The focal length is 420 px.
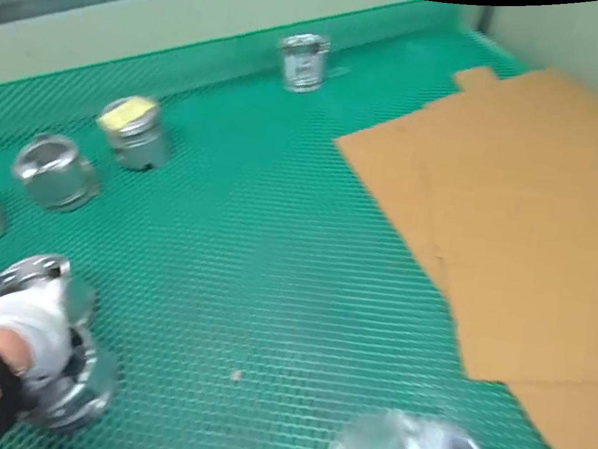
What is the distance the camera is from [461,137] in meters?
0.819

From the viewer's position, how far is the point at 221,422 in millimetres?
472

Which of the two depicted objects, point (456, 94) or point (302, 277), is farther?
point (456, 94)

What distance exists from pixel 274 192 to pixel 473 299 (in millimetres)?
414

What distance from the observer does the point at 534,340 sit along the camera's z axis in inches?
26.65

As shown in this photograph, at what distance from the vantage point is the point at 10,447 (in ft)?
1.521

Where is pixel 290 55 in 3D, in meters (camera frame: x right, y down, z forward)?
(-0.016, -0.343, 0.846)

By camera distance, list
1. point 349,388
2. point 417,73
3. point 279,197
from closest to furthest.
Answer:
point 349,388, point 279,197, point 417,73

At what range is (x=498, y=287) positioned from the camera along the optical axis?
74.3cm

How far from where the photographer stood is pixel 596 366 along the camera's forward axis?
0.600 meters

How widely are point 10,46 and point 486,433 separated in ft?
4.761

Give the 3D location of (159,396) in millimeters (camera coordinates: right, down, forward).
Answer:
(-166, 205, 496)

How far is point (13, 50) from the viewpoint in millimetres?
1188

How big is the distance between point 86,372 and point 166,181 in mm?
356

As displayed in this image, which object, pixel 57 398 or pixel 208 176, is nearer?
pixel 57 398

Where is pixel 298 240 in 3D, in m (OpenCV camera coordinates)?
(-0.001, 0.024, 0.632)

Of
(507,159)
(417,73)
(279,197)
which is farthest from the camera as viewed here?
(417,73)

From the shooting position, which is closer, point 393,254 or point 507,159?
point 393,254

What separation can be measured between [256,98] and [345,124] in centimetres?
19.8

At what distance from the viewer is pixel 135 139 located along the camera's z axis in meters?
0.712

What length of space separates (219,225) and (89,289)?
203mm

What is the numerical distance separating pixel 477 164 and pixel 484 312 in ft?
0.918

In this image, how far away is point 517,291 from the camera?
2.362ft
